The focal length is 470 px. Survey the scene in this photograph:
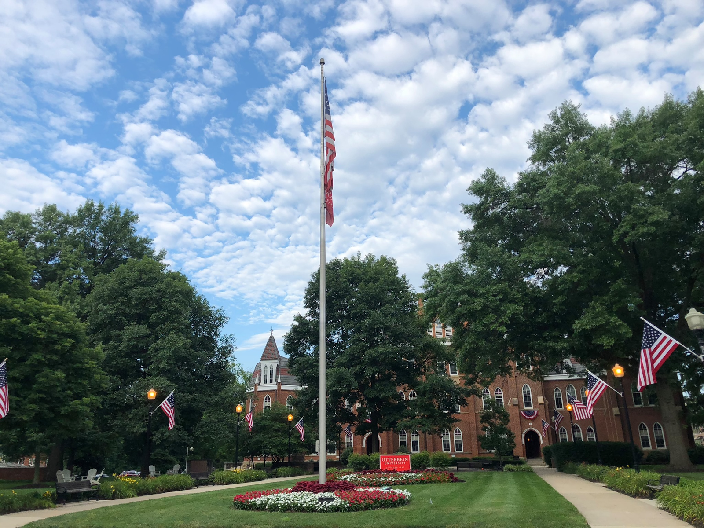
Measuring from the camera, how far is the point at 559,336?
24188mm

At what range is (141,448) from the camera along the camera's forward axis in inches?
1270

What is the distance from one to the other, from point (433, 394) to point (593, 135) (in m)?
19.8

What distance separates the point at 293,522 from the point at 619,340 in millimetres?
18465

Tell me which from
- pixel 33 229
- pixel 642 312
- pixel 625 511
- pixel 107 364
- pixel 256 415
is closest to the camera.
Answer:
pixel 625 511

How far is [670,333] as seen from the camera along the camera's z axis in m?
24.3

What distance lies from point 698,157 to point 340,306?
25170 mm

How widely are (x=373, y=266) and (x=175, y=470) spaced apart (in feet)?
68.5

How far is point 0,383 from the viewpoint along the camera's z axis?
15.1 m

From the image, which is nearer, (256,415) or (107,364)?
(107,364)

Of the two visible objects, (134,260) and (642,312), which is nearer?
(642,312)

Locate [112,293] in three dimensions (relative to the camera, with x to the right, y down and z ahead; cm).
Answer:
(-1606, 199, 3169)

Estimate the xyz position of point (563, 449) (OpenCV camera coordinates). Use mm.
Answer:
(14087, 12387, 31500)

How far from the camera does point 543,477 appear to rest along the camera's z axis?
82.9ft

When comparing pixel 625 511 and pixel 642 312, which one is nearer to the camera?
pixel 625 511

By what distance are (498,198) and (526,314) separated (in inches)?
270

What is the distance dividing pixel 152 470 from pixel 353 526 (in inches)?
1263

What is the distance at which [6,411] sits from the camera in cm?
1513

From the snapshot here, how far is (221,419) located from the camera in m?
31.5

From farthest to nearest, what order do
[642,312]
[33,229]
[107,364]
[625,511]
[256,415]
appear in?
[256,415] > [33,229] > [107,364] > [642,312] > [625,511]

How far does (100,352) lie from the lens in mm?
23672

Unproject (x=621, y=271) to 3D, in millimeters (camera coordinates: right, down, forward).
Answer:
(13847, 395, 24250)

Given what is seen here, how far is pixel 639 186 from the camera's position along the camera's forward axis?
2255 cm
